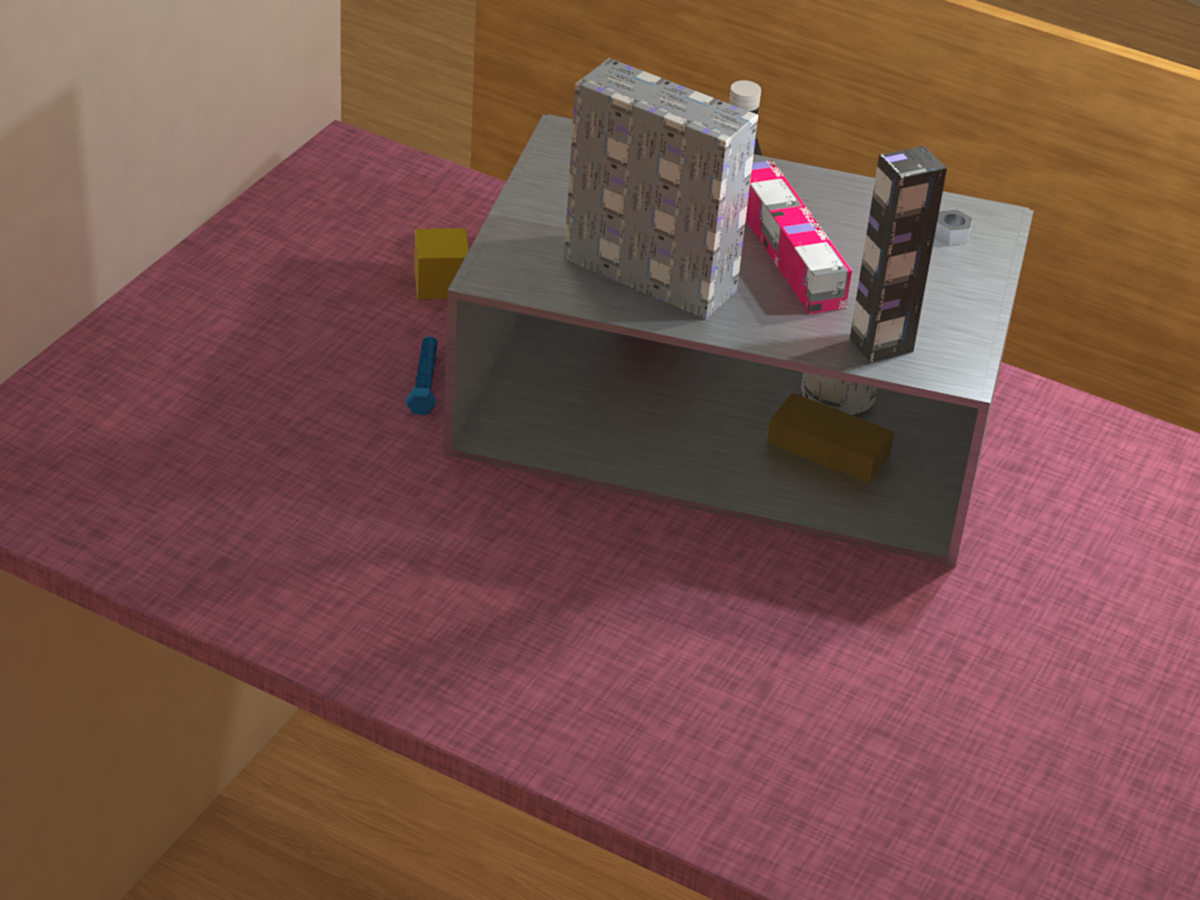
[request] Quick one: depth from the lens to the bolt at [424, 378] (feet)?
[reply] 7.7 feet
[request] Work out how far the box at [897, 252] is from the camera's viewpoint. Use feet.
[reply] 6.8 feet
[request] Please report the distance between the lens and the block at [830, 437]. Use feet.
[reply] 7.5 feet
